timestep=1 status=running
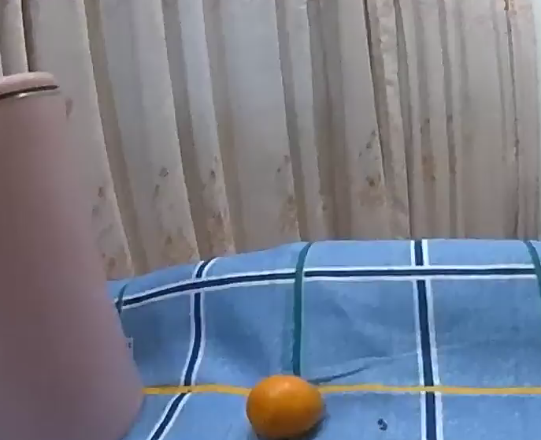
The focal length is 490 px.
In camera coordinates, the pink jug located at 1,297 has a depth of 21.4 centimeters.
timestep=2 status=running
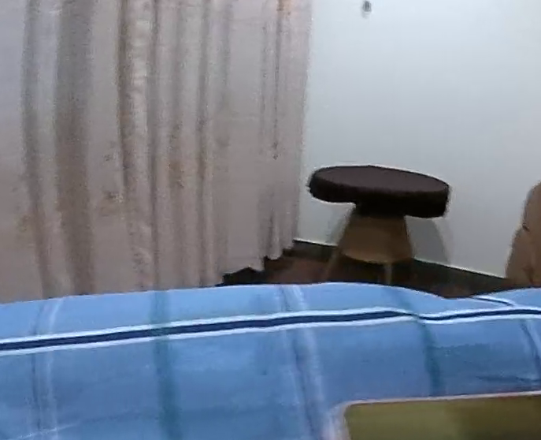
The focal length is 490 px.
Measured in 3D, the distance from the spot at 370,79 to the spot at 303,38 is 39.9 centimeters.
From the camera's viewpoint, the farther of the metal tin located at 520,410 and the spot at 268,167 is the spot at 268,167.
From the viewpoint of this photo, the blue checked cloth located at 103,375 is 24.9 centimeters away.
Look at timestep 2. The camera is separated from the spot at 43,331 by 26.2 centimeters.
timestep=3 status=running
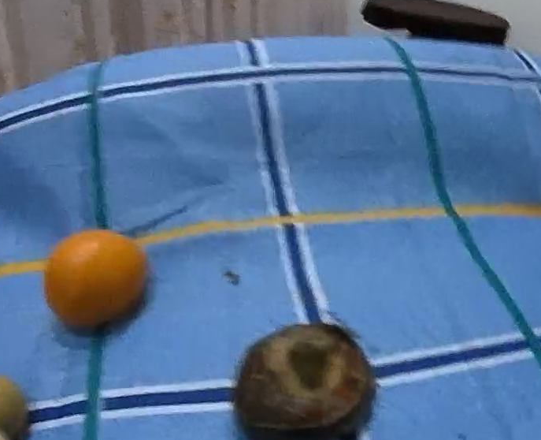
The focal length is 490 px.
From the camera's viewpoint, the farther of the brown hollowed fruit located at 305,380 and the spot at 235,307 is the spot at 235,307.
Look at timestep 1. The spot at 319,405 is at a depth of 23.9 centimeters.
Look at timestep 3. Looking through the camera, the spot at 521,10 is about 200.3 centimeters away.
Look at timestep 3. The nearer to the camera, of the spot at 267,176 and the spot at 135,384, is the spot at 135,384.
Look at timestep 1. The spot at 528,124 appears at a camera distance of 209.2 centimeters.
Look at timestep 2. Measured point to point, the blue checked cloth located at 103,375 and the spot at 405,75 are 234.7 centimeters apart.
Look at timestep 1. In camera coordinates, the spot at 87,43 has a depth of 82.4 centimeters.
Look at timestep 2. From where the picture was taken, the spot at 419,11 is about 221.0 centimeters away.
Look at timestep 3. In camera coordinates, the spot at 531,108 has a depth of 23.2 centimeters.
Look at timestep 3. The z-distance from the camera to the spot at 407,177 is 22.2 centimeters.
